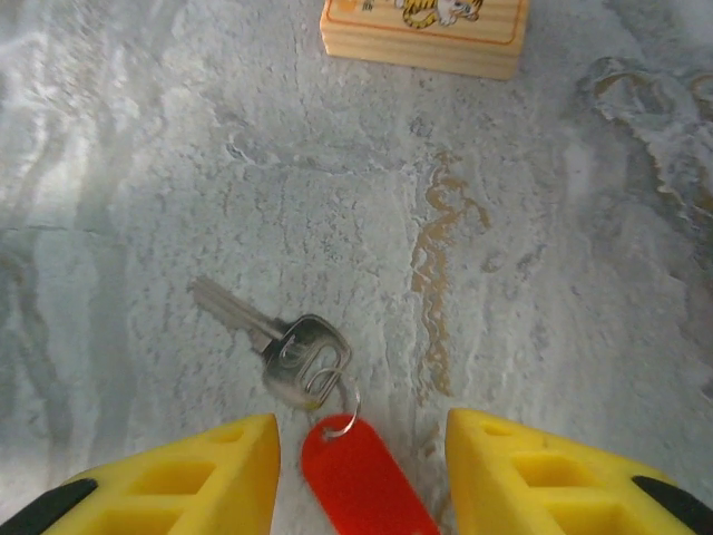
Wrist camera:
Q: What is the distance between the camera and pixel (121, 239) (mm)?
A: The camera is 138 mm from pixel (121, 239).
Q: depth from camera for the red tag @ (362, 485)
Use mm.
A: Around 113 mm.
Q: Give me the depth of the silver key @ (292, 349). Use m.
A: 0.125 m.
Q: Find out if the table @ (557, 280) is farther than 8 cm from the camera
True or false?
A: true
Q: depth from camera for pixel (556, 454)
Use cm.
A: That's 7.1 cm.
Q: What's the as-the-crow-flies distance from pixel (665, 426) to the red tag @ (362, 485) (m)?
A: Close to 0.080 m.
